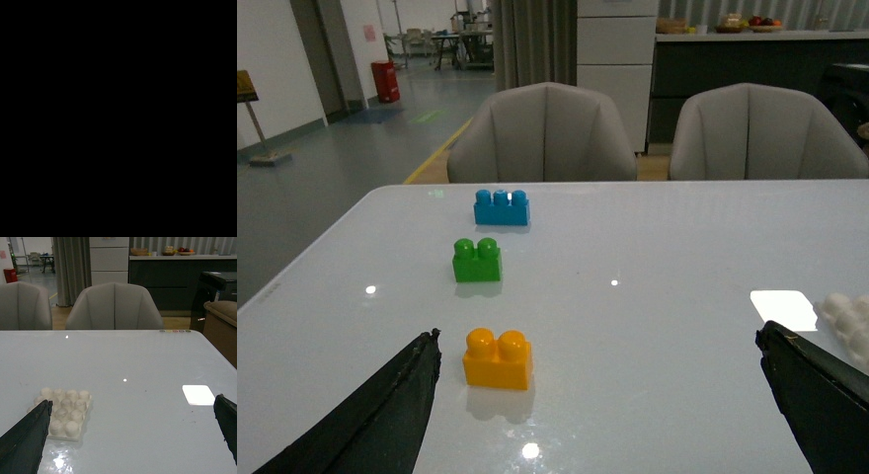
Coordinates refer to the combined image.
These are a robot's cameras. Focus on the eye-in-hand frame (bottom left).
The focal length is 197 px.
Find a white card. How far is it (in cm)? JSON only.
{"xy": [198, 394], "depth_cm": 51.0}
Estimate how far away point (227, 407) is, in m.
0.09
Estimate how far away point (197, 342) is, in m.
0.78
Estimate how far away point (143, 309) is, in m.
0.98
